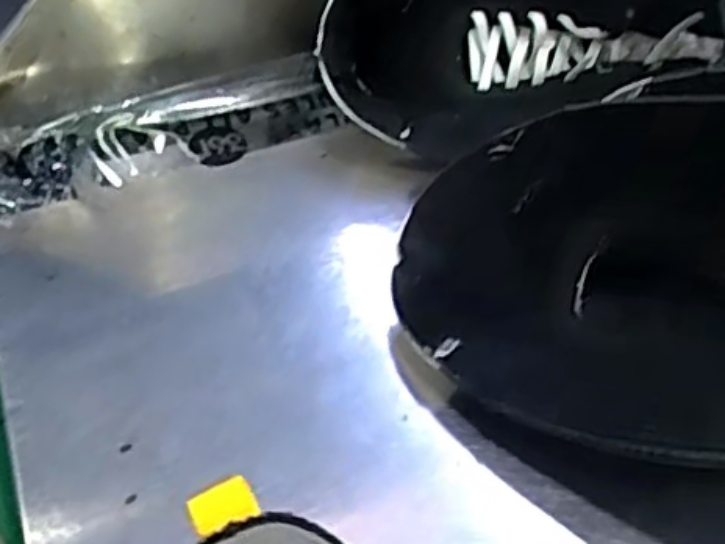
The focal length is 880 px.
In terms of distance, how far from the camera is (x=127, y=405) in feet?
1.23

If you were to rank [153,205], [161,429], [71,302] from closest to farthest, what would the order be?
1. [161,429]
2. [71,302]
3. [153,205]

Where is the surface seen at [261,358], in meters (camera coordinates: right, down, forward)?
(-0.046, 0.039, 0.401)

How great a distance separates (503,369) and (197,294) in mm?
161

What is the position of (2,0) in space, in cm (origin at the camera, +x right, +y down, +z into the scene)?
(-29.0, -21.9, 70.6)

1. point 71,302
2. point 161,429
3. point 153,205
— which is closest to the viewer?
point 161,429

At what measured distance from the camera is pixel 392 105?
1.663 ft

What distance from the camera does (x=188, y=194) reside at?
501 mm

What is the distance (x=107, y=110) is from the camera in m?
0.54

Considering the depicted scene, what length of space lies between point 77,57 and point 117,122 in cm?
4.7

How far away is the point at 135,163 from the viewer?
52.1 cm

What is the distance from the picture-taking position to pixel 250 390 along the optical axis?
38.7 centimetres

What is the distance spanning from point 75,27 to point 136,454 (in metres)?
0.26

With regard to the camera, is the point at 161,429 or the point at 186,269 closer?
the point at 161,429

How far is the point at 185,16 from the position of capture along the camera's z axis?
519 mm

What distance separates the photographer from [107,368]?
392 mm

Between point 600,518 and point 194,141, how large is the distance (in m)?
0.32

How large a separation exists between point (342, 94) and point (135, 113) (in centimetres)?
14.1

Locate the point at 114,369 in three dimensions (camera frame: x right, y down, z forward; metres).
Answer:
(-0.109, 0.043, 0.392)

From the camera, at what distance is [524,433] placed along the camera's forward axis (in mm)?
336

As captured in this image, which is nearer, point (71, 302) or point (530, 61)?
point (71, 302)

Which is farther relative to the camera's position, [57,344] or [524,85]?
[524,85]

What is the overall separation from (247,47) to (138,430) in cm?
29.5
